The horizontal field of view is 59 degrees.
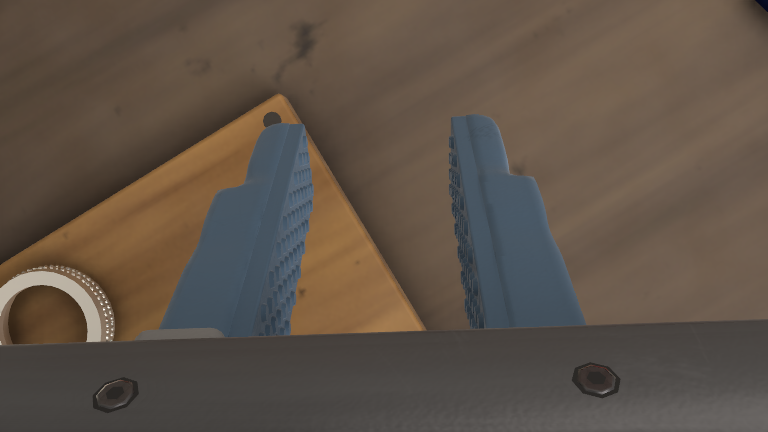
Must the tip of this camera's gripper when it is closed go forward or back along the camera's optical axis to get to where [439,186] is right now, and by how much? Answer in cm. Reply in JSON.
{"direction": "forward", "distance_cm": 7.0}

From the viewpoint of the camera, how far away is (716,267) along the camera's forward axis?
231mm

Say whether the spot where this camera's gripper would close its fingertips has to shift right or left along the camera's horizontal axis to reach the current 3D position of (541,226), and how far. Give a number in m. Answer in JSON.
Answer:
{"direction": "right", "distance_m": 0.028}

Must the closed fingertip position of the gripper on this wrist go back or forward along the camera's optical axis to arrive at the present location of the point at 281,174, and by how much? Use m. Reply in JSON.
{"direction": "back", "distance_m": 0.025}

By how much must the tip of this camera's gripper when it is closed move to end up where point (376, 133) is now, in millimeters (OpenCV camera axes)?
(-2, -14, 70)

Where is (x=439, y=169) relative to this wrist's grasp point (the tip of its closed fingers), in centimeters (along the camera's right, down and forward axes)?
(2.0, -0.2, 7.0)

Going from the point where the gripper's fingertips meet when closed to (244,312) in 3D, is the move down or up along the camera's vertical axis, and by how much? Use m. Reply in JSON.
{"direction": "down", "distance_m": 0.029}

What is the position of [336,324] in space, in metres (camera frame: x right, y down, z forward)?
(-0.016, 0.036, 0.225)

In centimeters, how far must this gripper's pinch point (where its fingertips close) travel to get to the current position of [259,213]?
4.7

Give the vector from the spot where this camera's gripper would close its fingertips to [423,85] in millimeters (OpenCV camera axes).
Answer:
(14, -30, 68)

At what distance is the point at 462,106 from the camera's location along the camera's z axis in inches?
9.11

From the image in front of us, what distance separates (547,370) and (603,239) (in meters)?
0.170

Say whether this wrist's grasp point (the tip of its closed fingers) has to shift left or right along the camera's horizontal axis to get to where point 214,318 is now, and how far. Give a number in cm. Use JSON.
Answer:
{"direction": "left", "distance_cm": 2.4}

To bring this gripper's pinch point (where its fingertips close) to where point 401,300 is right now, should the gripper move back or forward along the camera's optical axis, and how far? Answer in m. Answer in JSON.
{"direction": "forward", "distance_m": 0.061}

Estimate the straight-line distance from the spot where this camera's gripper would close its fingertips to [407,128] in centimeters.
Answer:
7.2

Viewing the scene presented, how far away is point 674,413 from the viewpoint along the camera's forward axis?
0.218ft

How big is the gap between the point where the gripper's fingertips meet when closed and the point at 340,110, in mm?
74

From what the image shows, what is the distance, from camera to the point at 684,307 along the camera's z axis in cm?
23.3

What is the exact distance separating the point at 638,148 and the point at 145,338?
0.608 ft

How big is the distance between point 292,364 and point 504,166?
0.076 meters
